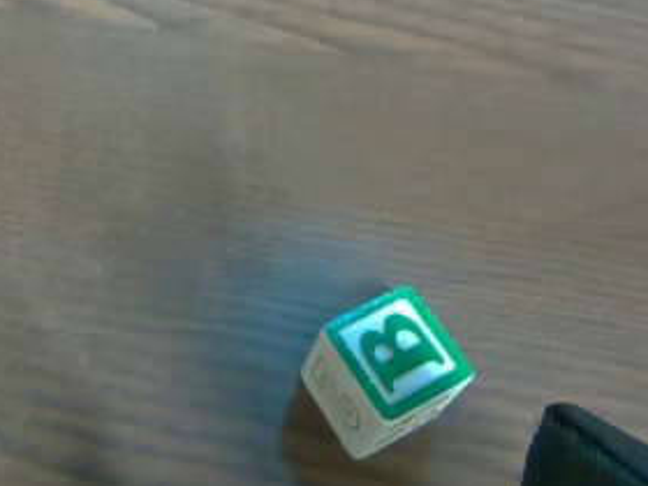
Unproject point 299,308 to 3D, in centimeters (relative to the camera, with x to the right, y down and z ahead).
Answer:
(-0.9, 2.0, 23.7)

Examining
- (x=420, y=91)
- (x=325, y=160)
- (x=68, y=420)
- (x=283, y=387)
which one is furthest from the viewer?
(x=420, y=91)

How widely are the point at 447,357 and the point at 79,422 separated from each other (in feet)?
0.326

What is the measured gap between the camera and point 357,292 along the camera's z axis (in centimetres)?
24.6

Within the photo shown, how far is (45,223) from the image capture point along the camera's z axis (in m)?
0.231

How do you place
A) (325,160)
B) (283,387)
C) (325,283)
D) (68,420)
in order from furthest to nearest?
(325,160) > (325,283) > (283,387) > (68,420)

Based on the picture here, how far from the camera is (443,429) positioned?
0.228m

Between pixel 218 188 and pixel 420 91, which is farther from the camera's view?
pixel 420 91

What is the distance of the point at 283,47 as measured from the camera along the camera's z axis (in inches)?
11.76

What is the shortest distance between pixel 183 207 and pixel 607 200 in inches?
5.99

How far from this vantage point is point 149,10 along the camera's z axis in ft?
0.965

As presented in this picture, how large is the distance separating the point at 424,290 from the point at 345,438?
0.060 meters

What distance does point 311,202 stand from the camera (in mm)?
261

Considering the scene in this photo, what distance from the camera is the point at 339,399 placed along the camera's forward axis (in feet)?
0.686

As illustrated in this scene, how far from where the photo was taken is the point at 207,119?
270 mm

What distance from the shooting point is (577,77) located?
0.325 meters

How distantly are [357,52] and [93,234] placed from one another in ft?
0.447

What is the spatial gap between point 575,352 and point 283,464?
10.0cm

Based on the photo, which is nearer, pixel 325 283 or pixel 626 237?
pixel 325 283

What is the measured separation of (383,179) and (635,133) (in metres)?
0.109

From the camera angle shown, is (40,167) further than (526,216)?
No

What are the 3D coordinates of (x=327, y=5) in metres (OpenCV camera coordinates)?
(0.001, -0.101, 0.319)

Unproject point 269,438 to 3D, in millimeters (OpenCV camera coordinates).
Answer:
(-16, 54, 213)
